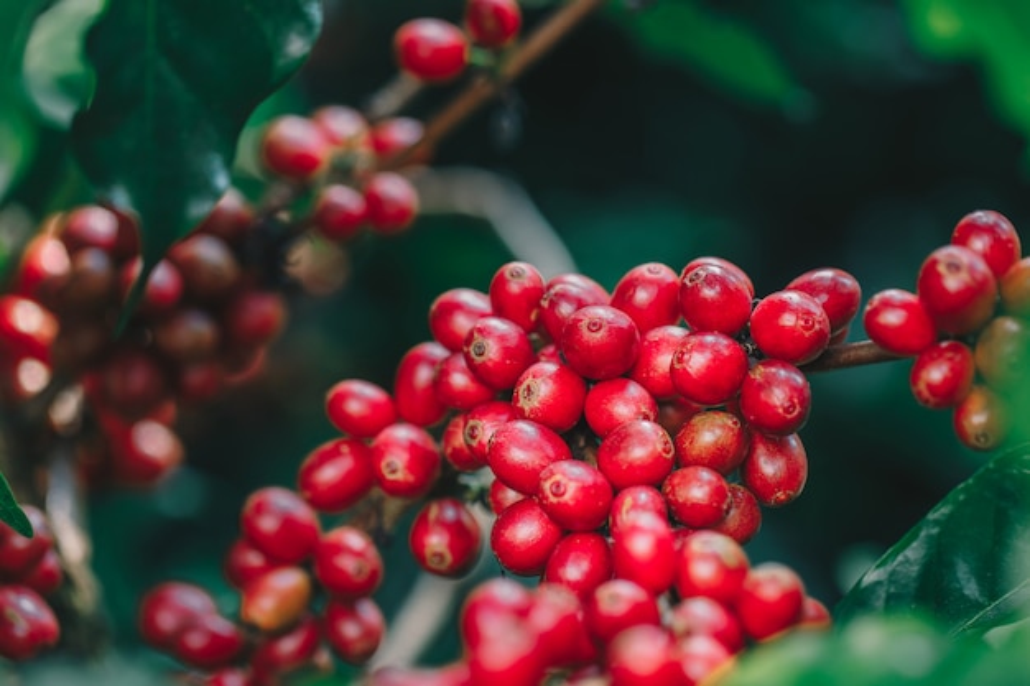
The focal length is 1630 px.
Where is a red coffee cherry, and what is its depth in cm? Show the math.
Position in the image: (956, 290)
Endpoints: (943, 247), (971, 331)
Span in the image = √((971 − 943)² + (331 − 247)²) = 89 px
Real span ≈ 1.5 cm
Distance from the camera = focal length × real span ÷ span in the image = 1630 × 1.5 ÷ 89 = 27.5 cm
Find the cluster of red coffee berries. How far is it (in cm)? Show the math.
Position in the image: (965, 326)
Endpoints: (960, 440), (971, 213)
Span in the image = √((971 − 960)² + (440 − 213)²) = 227 px
Real span ≈ 4.0 cm
Distance from the camera = focal length × real span ÷ span in the image = 1630 × 4.0 ÷ 227 = 28.7 cm
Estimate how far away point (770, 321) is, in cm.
27.6
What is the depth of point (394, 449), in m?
0.31
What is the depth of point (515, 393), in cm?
28.6
